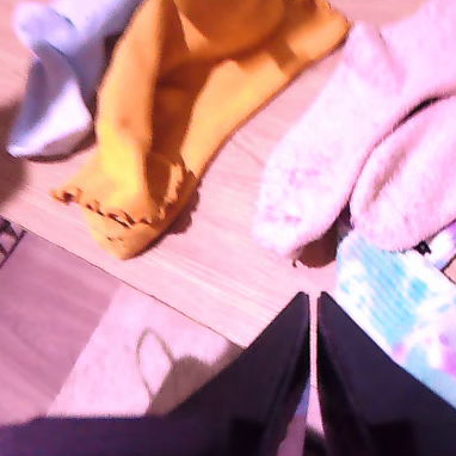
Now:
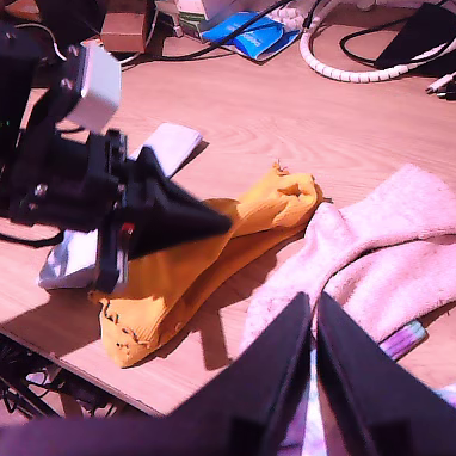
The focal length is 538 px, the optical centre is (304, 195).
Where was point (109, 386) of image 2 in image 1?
[117, 276]
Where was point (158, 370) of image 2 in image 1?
[169, 258]
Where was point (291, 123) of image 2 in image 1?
out of view
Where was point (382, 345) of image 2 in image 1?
[445, 232]
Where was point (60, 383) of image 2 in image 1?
hidden
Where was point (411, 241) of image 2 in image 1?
out of view
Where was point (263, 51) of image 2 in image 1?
out of view
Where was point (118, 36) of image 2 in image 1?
out of view
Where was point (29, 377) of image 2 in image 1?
hidden
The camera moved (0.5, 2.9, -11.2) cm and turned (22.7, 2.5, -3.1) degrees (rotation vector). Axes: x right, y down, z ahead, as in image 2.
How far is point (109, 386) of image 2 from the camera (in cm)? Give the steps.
In image 1: (117, 276)
Lens distortion: small
With the camera's turn undone = (117, 276) rotated by (-22.7, -2.5, 3.1) degrees = (47, 512)
Disparity in y = 512 - 386 = 126 px
Pixels from centre = 512 - 195 = 317 px
Depth = (focal length × move down - pixels from centre × move ahead) / disparity = (538 × 2.9 - 317 × (-11.2)) / 126 = (1560.2 - (-3550.4)) / 126 = 5110.6 / 126 = 40.6 cm
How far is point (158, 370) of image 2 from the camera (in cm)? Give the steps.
In image 1: (169, 258)
Lens distortion: small
With the camera's turn undone = (169, 258) rotated by (-22.7, -2.5, 3.1) degrees = (113, 490)
Disparity in y = 490 - 370 = 120 px
Pixels from centre = 490 - 195 = 295 px
Depth = (focal length × move down - pixels from centre × move ahead) / disparity = (538 × 2.9 - 295 × (-11.2)) / 120 = (1560.2 - (-3304)) / 120 = 4864.2 / 120 = 40.5 cm
